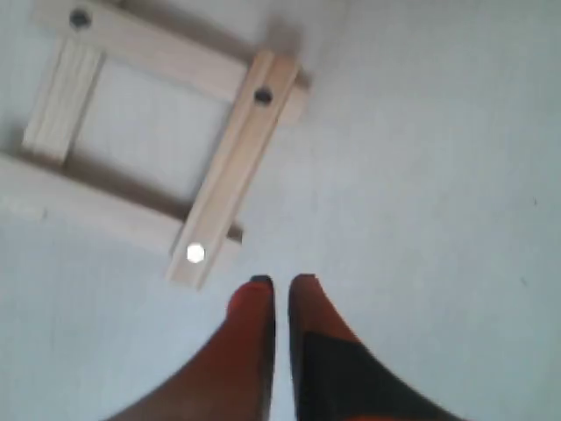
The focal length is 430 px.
Longest side of the pale wooden stick at (269, 81) — how long, in centimeters?
10.0 centimetres

